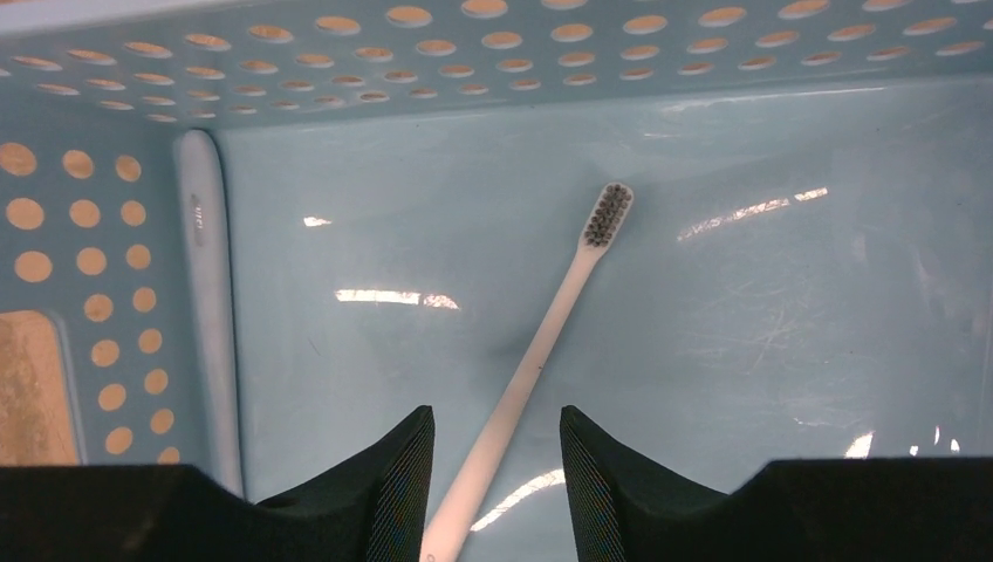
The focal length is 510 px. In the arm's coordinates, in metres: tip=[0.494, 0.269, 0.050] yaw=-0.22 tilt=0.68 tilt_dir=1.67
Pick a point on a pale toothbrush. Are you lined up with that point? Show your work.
Pale toothbrush: pixel (550, 322)
Spot straight below the gripper: (518, 384)
Offset right in the image ≈ 0.011 m
Offset up in the image ≈ 0.023 m
Image right, in the arm's axes = (cos(yaw), sin(yaw)) = (cos(-0.22), sin(-0.22)) = (0.976, -0.218)
Image up, in the arm's axes = (-sin(yaw), cos(yaw)) = (0.218, 0.976)
Move = offset right × image right + offset up × image up = 0.011 × (0.976, -0.218) + 0.023 × (0.218, 0.976) = (0.016, 0.020) m
Goal = tip + move = (0.494, 0.269) + (0.016, 0.020) = (0.510, 0.289) m
Length of the move = √(0.016² + 0.020²) = 0.026 m
Lined up (within 0.02 m)? 0.026 ≥ 0.02, so no
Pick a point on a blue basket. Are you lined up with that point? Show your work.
Blue basket: pixel (468, 48)
Spot straight below the gripper: (518, 384)
Offset right in the image ≈ 0.001 m
Offset up in the image ≈ 0.092 m
Image right, in the arm's axes = (cos(yaw), sin(yaw)) = (cos(-0.22), sin(-0.22)) = (0.976, -0.218)
Image up, in the arm's axes = (-sin(yaw), cos(yaw)) = (0.218, 0.976)
Move = offset right × image right + offset up × image up = 0.001 × (0.976, -0.218) + 0.092 × (0.218, 0.976) = (0.021, 0.090) m
Goal = tip + move = (0.494, 0.269) + (0.021, 0.090) = (0.515, 0.359) m
Length of the move = √(0.021² + 0.090²) = 0.092 m
Lined up (within 0.02 m)? 0.092 ≥ 0.02, so no
